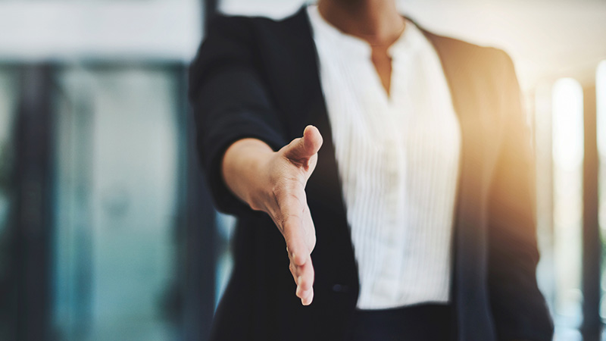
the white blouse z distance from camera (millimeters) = 776
